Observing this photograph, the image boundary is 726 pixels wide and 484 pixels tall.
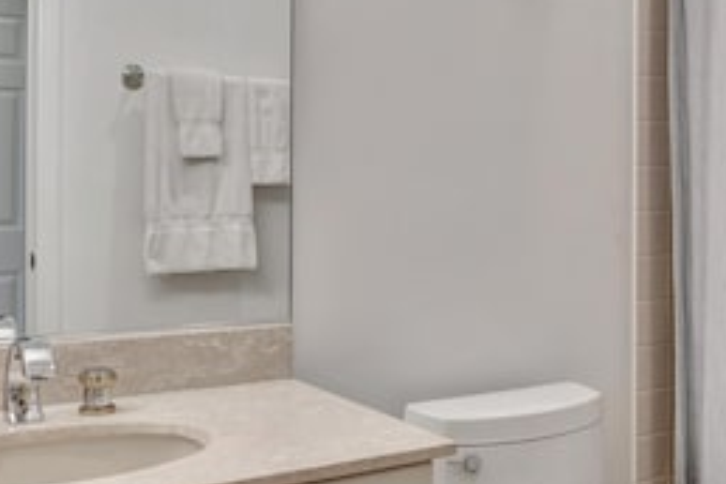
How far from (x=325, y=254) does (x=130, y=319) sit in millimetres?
365

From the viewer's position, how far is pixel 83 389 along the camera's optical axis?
1581mm

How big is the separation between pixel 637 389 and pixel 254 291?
3.22 feet

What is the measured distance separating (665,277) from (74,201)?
1.34m

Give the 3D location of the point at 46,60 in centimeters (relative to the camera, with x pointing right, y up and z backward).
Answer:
(-51, 30, -161)

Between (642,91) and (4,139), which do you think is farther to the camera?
(642,91)

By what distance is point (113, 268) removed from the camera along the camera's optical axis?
5.54 ft

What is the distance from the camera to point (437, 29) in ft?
6.30

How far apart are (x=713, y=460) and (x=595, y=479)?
0.30 m

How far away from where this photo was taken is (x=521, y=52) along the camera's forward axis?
2.02m

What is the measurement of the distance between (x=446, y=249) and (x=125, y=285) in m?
0.63

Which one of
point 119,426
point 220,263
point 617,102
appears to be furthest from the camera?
point 617,102

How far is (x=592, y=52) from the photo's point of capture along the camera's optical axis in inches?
83.2

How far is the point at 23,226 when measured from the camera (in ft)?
5.29

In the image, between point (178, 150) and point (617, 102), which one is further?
point (617, 102)

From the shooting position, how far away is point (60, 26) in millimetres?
1614

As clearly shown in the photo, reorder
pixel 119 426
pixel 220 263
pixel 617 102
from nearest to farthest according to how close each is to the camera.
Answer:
1. pixel 119 426
2. pixel 220 263
3. pixel 617 102

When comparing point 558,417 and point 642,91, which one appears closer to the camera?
point 558,417

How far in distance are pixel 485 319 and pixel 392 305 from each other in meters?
0.23

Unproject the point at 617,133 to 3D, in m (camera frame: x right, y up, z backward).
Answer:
(0.60, 0.25, -2.17)

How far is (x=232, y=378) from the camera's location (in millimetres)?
1747

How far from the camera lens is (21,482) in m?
1.45

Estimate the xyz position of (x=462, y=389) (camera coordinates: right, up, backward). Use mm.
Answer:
(212, -305, -1986)
